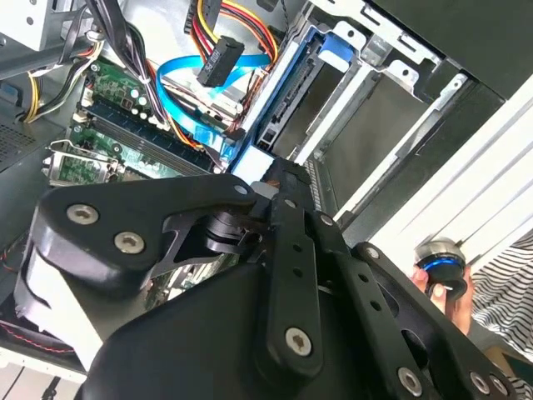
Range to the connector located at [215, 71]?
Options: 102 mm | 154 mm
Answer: 154 mm
